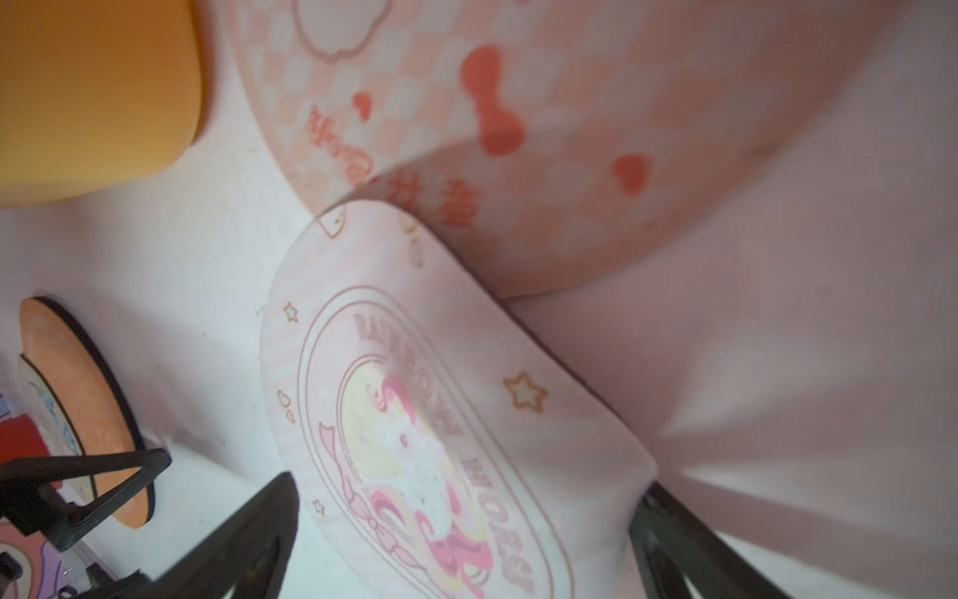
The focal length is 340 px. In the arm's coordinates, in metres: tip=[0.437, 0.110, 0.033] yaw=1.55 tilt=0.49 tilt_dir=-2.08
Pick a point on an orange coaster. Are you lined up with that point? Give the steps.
Orange coaster: at (68, 373)
Going straight down, the gripper lands at: (468, 490)
Error right in the image ≈ -0.405 m
Error up in the image ≈ -0.062 m, ignoring height (the point only appears above the landing spot because of the viewpoint)
Image right, in the arm's axes = (cos(yaw), sin(yaw)) = (cos(1.55), sin(1.55)) = (0.021, 1.000)
Image up, in the arm's axes = (-sin(yaw), cos(yaw)) = (-1.000, 0.021)
Move = error right × image right + error up × image up = -0.405 × (0.021, 1.000) + (-0.062) × (-1.000, 0.021) = (0.053, -0.406) m
New position = tip + move = (0.437, 0.110) + (0.053, -0.406) = (0.490, -0.296) m
Distance to move = √(0.053² + (-0.406)²) = 0.409 m
Lined up (within 0.02 m)? 0.409 ≥ 0.02, so no
